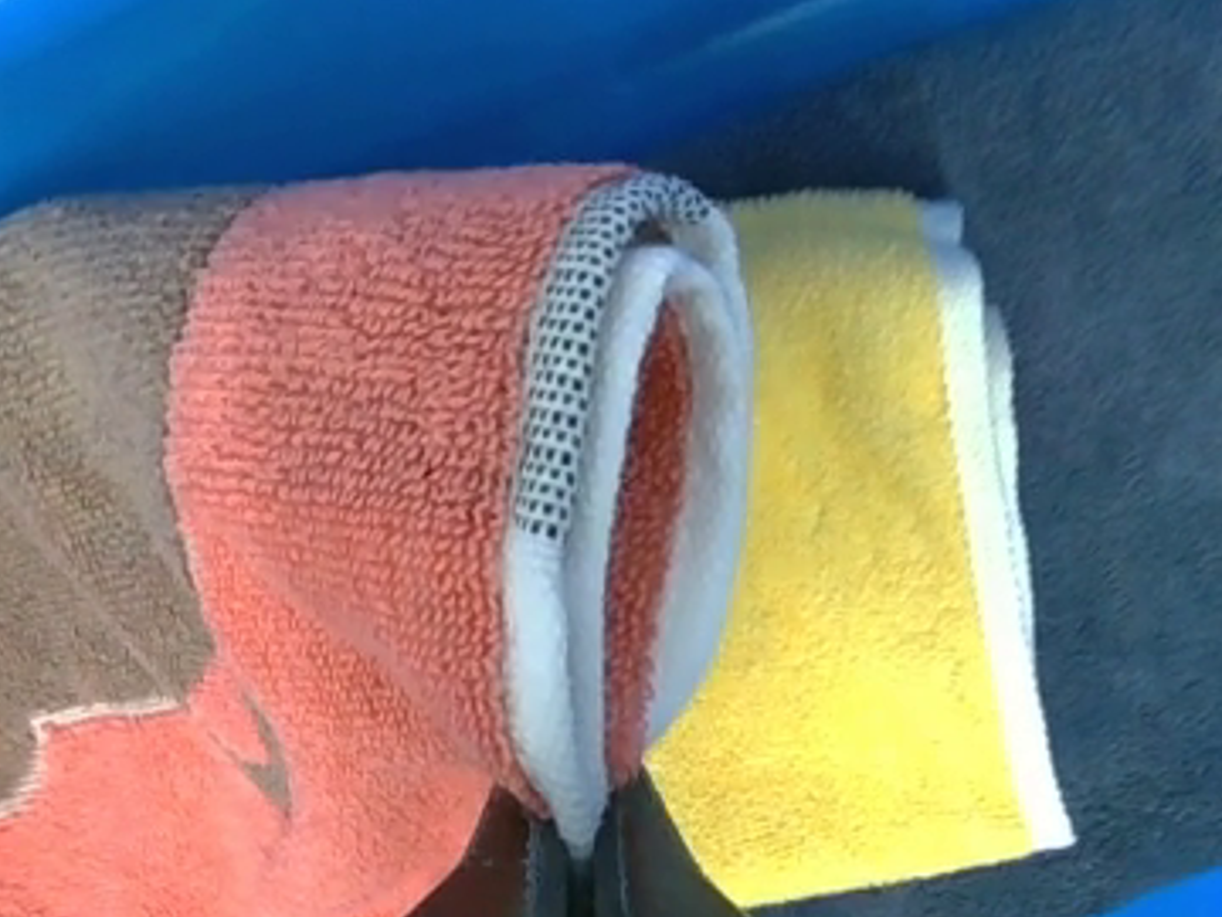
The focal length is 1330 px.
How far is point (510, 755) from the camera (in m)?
0.121
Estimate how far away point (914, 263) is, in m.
0.199
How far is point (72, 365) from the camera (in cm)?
15.5
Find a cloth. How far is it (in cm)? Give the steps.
Pixel: (860, 745)
Endpoints: (782, 199), (871, 883)
Span in pixels = sqrt((871 - 782)**2 + (883 - 199)**2) = 690 px
Physical span ~ 11.9 cm
Depth = focal length * physical span / span in pixels = 1330 * 11.9 / 690 = 22.9 cm
